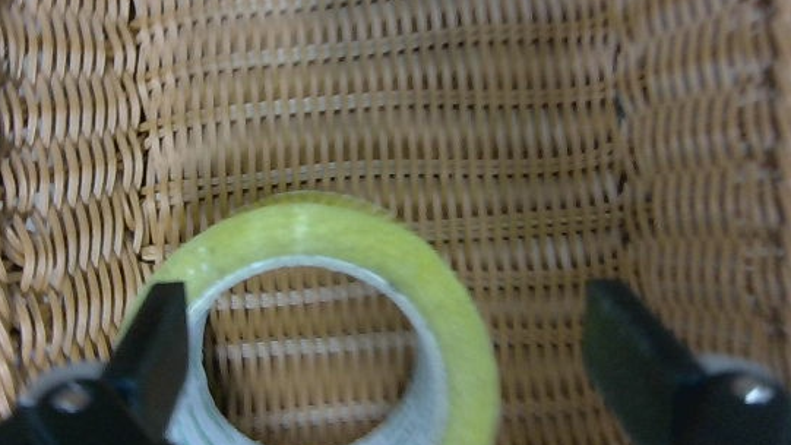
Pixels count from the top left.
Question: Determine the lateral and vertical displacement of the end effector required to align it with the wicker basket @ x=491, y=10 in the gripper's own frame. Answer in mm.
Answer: In the gripper's frame, pointing the fingers straight at the wicker basket @ x=491, y=10 calls for a shift of 42 millimetres to the right and 63 millimetres up.

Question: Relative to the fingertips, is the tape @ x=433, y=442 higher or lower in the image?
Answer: The tape @ x=433, y=442 is lower in the image.

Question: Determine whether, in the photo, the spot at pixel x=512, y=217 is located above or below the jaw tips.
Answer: The spot at pixel x=512, y=217 appears above the jaw tips in the photo.

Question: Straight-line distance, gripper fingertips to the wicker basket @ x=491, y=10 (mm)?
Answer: The wicker basket @ x=491, y=10 sits 129 millimetres from the gripper's fingertips.

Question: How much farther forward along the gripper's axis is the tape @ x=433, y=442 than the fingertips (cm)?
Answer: In the gripper's forward direction, the gap from the tips to the tape @ x=433, y=442 measures 3.5 centimetres.

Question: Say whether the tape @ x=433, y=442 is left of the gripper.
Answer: Nope.

